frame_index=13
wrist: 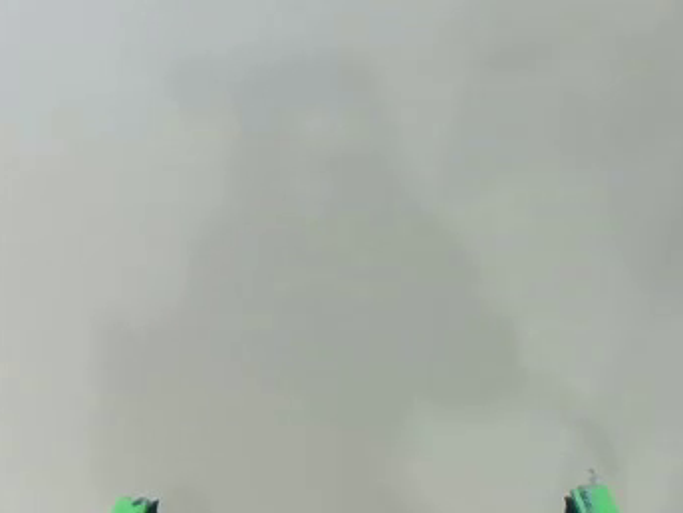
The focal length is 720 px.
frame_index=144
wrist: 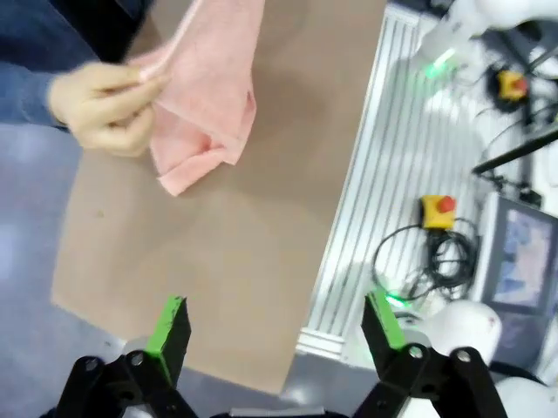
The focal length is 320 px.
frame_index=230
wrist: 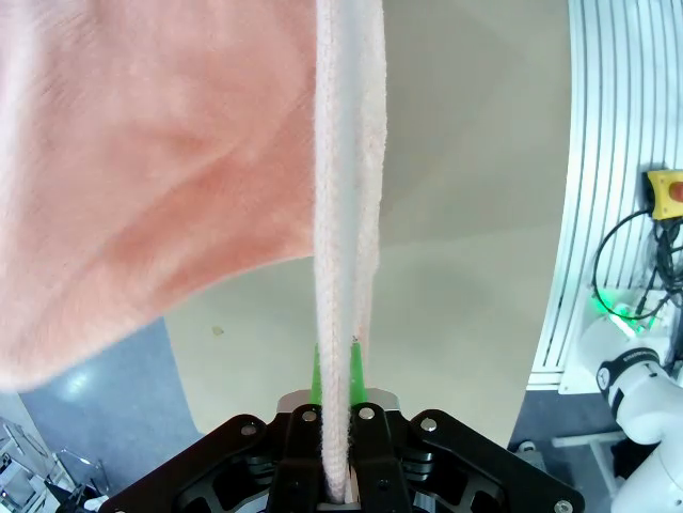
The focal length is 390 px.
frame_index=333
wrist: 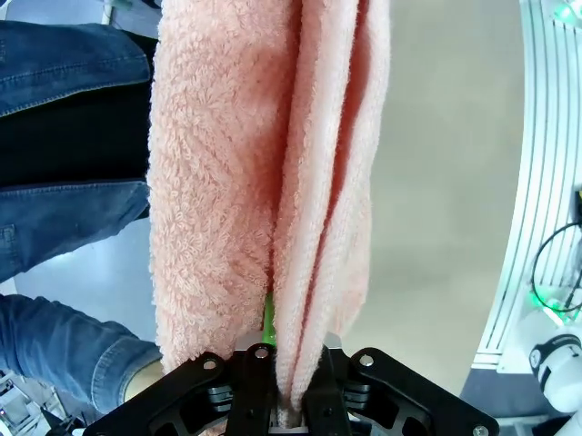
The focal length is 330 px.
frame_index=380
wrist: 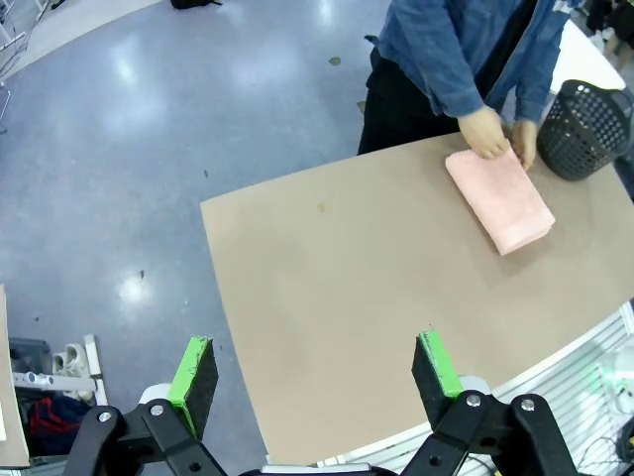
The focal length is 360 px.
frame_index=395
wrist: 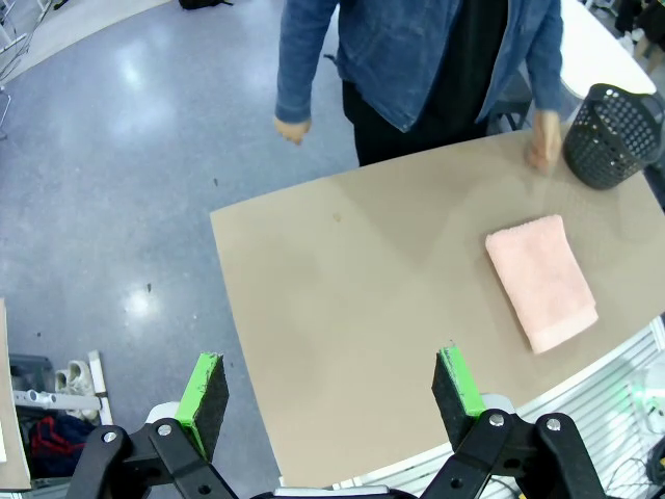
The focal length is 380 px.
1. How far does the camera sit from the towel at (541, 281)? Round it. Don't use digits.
twenty-six inches
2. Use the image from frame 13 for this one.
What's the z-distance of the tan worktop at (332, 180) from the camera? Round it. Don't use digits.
eleven inches
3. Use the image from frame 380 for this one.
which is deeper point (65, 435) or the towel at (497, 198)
point (65, 435)
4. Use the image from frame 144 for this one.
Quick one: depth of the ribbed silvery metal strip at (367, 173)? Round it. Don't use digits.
thirty-one inches
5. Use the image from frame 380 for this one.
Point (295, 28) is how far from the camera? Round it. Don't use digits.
eighty-nine inches
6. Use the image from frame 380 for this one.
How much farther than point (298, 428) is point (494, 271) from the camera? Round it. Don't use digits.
four inches
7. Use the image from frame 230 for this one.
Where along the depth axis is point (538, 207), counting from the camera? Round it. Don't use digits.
eighteen inches
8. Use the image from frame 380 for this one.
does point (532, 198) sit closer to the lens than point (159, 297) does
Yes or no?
yes
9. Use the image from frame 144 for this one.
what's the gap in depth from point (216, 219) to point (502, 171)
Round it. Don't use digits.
five inches
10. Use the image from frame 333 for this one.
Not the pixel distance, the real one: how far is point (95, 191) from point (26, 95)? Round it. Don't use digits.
seven inches
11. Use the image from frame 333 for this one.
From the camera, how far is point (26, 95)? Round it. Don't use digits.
twelve inches
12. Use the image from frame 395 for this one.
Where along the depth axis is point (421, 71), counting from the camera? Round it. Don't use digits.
twenty-five inches
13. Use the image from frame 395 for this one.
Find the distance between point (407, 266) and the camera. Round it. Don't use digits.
twenty-nine inches
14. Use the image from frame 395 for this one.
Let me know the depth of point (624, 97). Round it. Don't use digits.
twenty-eight inches
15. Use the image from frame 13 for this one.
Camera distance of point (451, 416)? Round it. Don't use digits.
ten inches
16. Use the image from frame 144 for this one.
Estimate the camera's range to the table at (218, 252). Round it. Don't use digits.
twenty-five inches
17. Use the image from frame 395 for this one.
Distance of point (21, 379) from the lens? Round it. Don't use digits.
fifty-four inches
